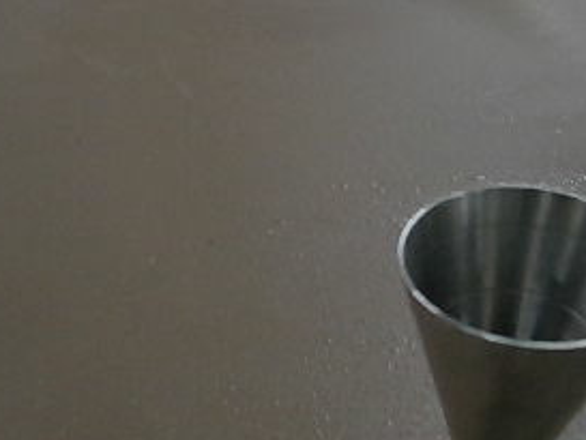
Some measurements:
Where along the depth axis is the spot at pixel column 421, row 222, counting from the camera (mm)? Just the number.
189
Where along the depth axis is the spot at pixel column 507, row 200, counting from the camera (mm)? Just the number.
197
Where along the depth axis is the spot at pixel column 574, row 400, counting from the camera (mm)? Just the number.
180
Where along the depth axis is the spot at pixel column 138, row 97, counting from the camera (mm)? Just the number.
462
